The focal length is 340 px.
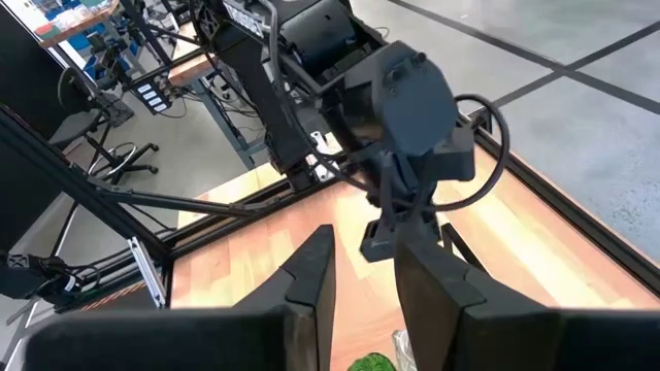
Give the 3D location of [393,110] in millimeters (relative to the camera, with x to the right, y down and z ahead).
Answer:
(44, -50, 226)

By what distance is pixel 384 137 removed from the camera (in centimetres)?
24.3

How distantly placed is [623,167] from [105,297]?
1946 mm

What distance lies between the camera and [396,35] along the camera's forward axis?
10.372 feet

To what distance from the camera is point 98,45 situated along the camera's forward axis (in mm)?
1845

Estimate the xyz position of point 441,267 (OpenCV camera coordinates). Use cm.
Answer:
(2.5, 1.8, 7.3)

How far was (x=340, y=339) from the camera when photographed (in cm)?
46.7

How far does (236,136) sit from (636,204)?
1944 mm

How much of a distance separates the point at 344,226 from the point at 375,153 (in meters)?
0.37

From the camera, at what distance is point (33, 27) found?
325.5 centimetres

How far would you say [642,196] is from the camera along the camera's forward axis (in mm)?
1323

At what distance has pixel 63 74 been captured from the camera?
2289 millimetres

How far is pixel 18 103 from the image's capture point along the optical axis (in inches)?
111.01

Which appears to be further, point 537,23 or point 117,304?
point 537,23

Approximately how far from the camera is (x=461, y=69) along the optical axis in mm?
2404

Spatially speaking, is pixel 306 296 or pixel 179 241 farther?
pixel 179 241

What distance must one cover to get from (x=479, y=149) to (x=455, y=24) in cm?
274.2

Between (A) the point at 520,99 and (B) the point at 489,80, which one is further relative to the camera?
(B) the point at 489,80

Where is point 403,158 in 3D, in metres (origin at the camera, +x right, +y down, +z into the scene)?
(0.068, -0.023, 0.304)

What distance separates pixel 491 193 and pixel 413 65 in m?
0.45

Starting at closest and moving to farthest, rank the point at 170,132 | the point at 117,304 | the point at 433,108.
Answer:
the point at 433,108
the point at 117,304
the point at 170,132

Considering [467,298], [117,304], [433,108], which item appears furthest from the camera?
[117,304]

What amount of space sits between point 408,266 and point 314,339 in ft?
0.12
